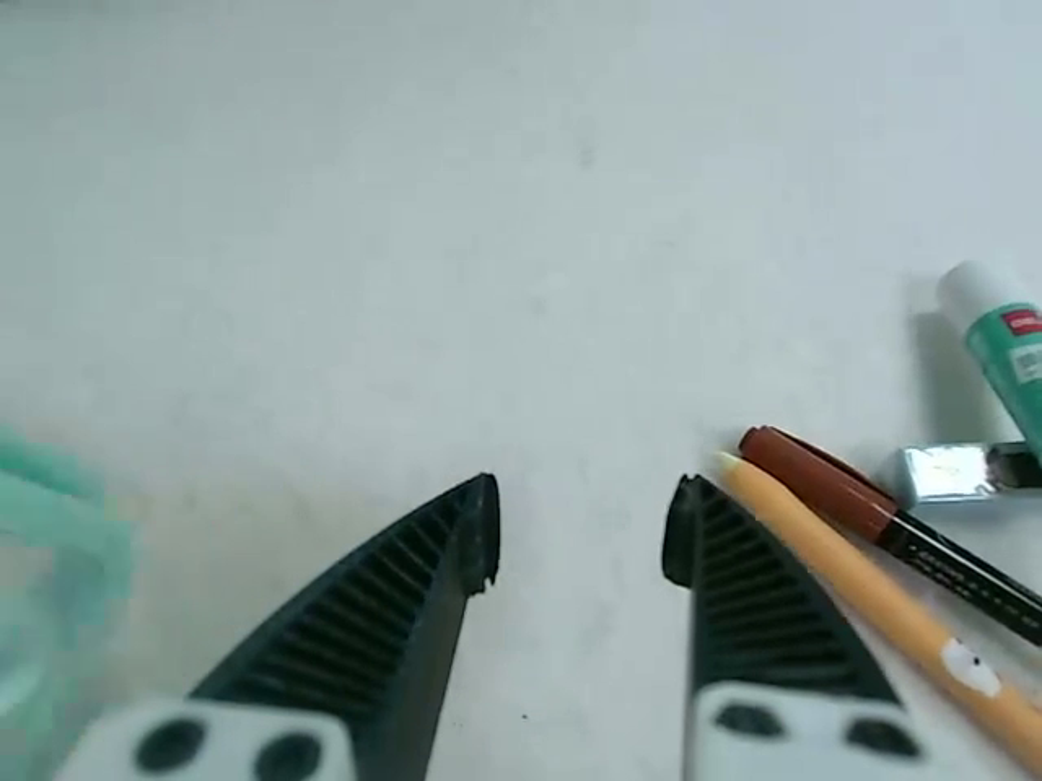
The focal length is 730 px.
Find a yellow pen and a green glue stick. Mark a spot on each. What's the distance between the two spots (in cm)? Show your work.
Yellow pen: at (862, 594), depth ~ 17.9 cm
Green glue stick: at (1003, 344), depth ~ 18.5 cm
Offset across the image ~ 7.2 cm
Depth offset = 18.5 - 17.9 = 0.6 cm
Straight-line distance = sqrt(offset across the image**2 + depth offset**2) = sqrt(7.2**2 + 0.6**2) = 7.2 cm
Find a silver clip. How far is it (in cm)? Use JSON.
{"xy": [953, 474], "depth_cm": 18.6}
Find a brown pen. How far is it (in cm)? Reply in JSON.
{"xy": [839, 487], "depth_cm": 18.8}
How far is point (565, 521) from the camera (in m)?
0.215
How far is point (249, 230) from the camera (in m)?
0.278
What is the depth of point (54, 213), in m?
0.291
